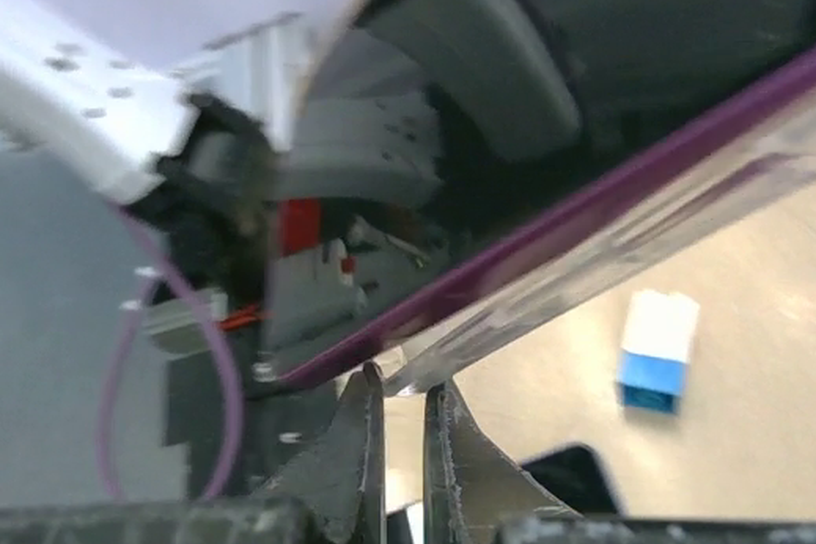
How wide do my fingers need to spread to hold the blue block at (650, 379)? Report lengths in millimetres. 33 millimetres
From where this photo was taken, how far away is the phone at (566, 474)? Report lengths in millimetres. 371 millimetres
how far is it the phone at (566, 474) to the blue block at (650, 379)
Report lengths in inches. 2.7 inches
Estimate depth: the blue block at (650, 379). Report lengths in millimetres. 358 millimetres
